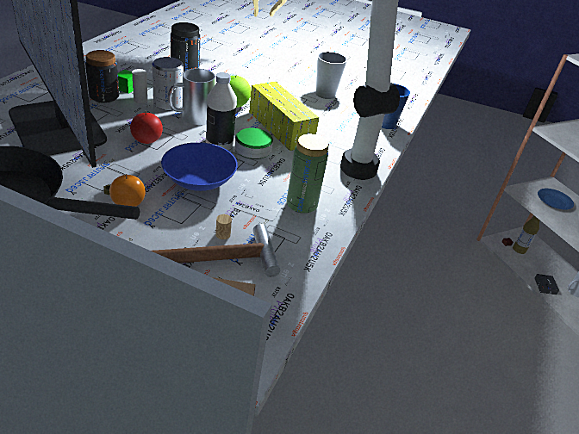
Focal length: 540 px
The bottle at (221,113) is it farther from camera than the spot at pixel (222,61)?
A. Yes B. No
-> B.
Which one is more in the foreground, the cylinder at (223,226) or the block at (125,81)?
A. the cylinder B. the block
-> A.
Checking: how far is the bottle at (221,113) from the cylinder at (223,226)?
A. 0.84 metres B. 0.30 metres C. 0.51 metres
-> B.
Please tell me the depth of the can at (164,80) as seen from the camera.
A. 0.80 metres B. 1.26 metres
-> B.
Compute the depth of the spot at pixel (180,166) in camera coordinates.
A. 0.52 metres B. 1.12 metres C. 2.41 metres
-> B.
